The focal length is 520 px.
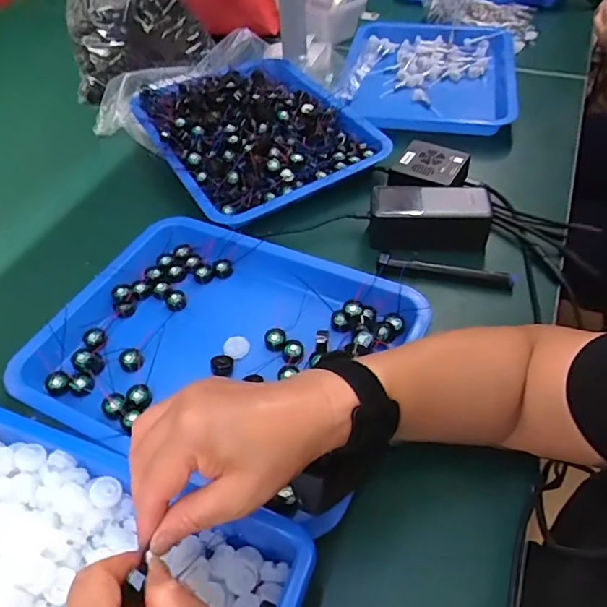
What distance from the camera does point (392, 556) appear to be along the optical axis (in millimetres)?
402

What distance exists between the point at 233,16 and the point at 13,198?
52.2 cm

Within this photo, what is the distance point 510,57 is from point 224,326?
0.768 meters

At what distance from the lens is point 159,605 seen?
9.82 inches

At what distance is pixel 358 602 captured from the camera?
0.383m

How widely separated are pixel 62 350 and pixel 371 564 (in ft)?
1.091

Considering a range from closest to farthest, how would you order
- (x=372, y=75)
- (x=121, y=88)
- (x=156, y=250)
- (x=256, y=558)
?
(x=256, y=558) → (x=156, y=250) → (x=121, y=88) → (x=372, y=75)

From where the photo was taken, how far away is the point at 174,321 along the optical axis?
52.6 centimetres

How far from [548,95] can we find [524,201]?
32.1 centimetres

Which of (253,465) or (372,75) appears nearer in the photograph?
(253,465)

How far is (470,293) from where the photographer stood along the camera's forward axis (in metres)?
0.559

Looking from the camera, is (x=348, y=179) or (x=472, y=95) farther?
(x=472, y=95)

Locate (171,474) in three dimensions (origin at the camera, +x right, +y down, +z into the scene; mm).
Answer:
(-68, 88, 270)

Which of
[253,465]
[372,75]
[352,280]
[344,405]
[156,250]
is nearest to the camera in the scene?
[253,465]

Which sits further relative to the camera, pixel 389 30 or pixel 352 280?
pixel 389 30

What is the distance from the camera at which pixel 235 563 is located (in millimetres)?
360

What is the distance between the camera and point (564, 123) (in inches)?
31.30

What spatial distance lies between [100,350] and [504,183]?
524 mm

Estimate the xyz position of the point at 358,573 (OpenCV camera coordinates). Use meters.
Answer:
(0.041, 0.203, 0.393)

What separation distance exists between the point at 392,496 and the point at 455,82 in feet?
2.384

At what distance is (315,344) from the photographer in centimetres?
49.7

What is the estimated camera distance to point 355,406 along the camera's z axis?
308mm

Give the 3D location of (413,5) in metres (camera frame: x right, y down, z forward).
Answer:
(0.234, -0.632, 1.108)
